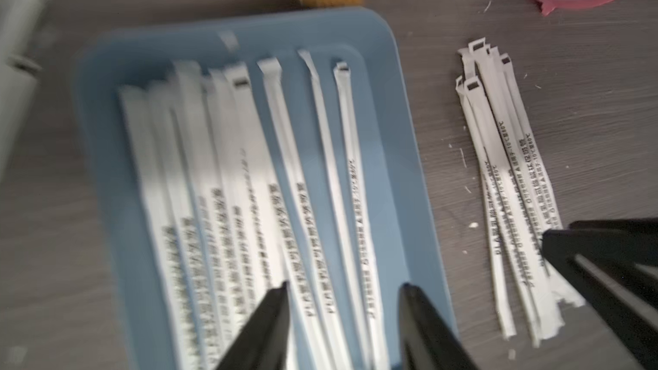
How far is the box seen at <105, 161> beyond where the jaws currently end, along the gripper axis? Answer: 7.6 cm or so.
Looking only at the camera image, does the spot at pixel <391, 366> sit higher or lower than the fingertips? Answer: In the camera image, the spot at pixel <391, 366> appears lower than the fingertips.
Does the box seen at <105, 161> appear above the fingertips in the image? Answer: Yes.
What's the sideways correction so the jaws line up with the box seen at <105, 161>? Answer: Looks like 12.8 cm to the left.
